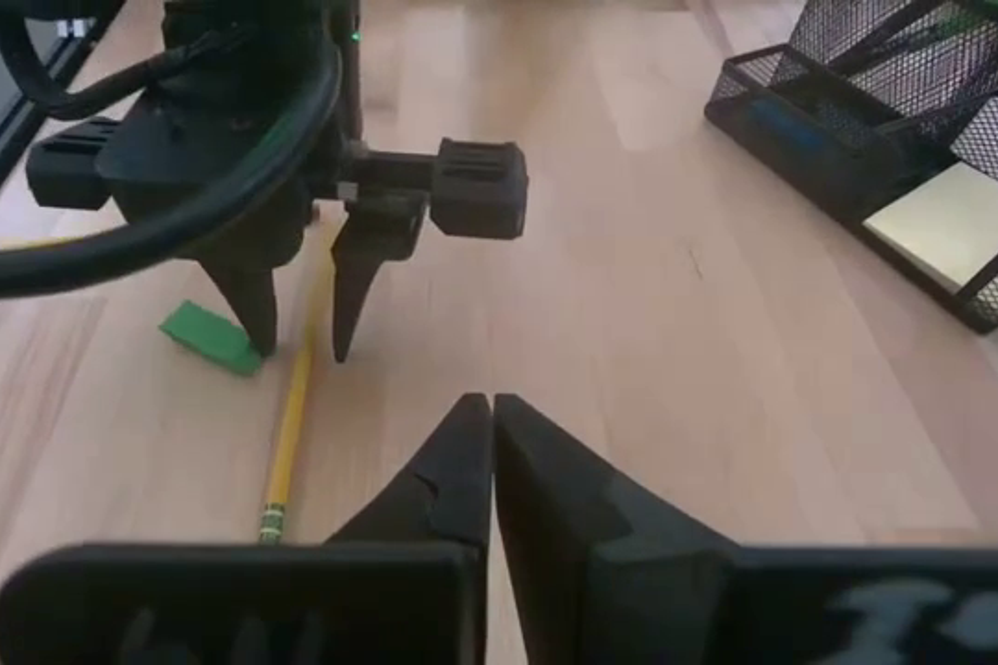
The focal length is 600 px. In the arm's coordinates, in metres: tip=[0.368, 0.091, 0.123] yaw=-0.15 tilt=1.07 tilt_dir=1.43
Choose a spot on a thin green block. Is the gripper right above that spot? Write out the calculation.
Thin green block: pixel (193, 326)
Spot straight below the gripper: (472, 627)
Error right in the picture ≈ -0.128 m
Error up in the picture ≈ 0.128 m
Picture right, in the arm's axes = (cos(yaw), sin(yaw)) = (cos(-0.15), sin(-0.15)) = (0.989, -0.149)
Picture up, in the arm's axes = (-sin(yaw), cos(yaw)) = (0.149, 0.989)
Move = error right × picture right + error up × picture up = -0.128 × (0.989, -0.149) + 0.128 × (0.149, 0.989) = (-0.108, 0.146) m
Target = tip + move = (0.368, 0.091) + (-0.108, 0.146) = (0.260, 0.237) m
Distance to move = √((-0.108)² + 0.146²) = 0.182 m
Lined up (within 0.02 m)? 0.182 ≥ 0.02, so no
